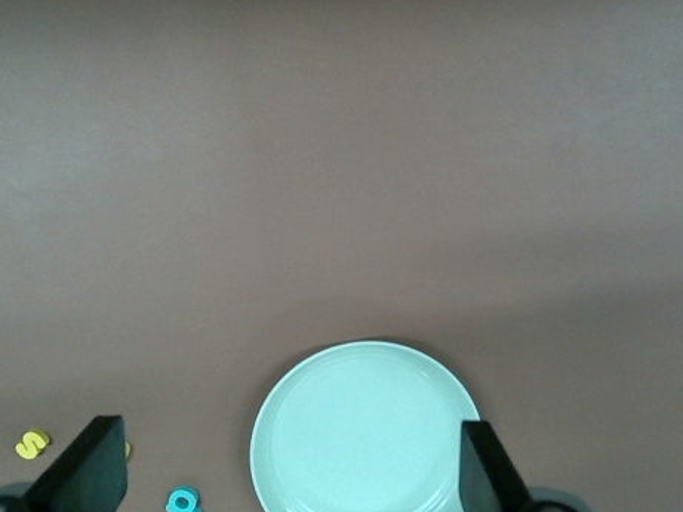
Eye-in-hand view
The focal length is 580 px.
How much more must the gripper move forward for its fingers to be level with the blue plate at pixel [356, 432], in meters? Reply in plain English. Moving straight along its axis, the tool tip reaches the level of the blue plate at pixel [356, 432] after 0.319 meters.
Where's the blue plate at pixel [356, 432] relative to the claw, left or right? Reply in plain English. To line up with the blue plate at pixel [356, 432], the gripper must shift right.
